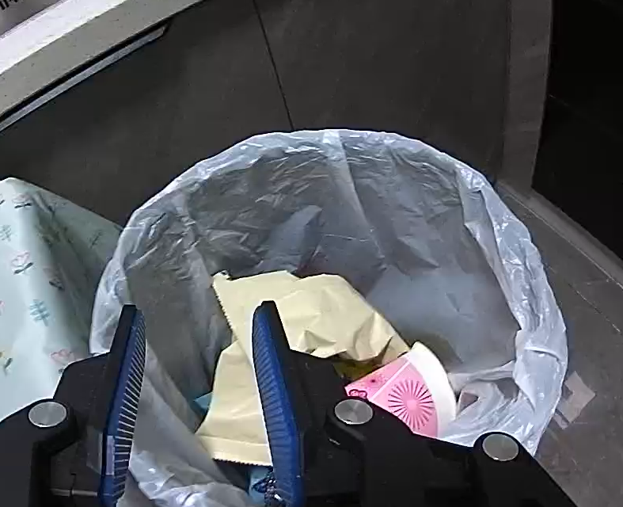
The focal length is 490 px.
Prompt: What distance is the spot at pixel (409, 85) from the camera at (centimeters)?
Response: 75.2 centimeters

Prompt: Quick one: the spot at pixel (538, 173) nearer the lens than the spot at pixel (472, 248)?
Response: No

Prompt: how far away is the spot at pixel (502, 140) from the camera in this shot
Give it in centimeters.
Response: 105.1 centimeters

